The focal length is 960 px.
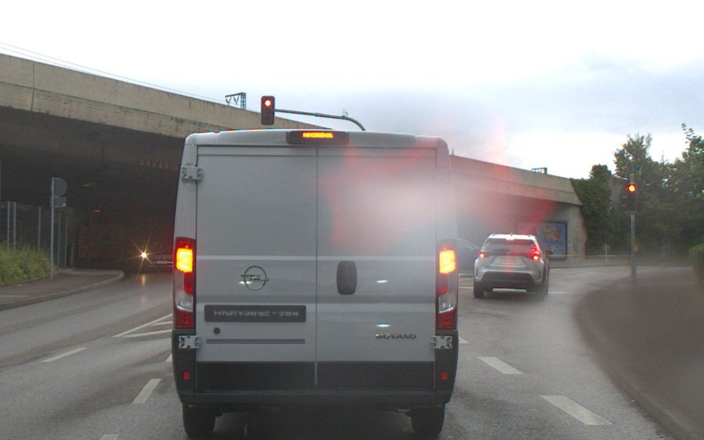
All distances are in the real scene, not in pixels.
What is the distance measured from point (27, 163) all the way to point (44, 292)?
19.3 m

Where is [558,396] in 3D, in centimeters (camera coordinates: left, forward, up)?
(-201, 940, -165)

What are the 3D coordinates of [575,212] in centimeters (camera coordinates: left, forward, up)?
(-1689, 7269, 53)

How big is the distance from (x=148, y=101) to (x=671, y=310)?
26.1 m

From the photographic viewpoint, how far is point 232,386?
6.52 metres

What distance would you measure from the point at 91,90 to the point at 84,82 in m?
0.38

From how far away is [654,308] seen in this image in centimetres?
1829

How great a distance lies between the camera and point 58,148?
3849 centimetres

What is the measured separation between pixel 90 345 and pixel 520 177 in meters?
53.6

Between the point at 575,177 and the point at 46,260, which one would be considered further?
the point at 575,177

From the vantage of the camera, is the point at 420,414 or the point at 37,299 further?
the point at 37,299

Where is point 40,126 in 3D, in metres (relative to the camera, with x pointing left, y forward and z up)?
(12.22, 37.55, 3.47)

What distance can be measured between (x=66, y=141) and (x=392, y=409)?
3451 centimetres

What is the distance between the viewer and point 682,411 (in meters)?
7.99

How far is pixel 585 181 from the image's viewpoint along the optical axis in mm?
73052

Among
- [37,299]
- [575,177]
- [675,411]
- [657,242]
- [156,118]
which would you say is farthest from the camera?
[657,242]

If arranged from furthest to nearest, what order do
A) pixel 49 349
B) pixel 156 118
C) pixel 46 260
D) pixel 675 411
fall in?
pixel 156 118 → pixel 46 260 → pixel 49 349 → pixel 675 411

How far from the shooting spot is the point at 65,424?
7.89 m

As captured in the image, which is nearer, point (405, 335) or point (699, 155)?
point (405, 335)

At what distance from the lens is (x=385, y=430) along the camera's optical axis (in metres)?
7.23

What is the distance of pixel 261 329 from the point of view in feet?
21.7

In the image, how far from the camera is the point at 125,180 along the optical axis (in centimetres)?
4921

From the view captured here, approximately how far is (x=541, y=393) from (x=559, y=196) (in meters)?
61.6
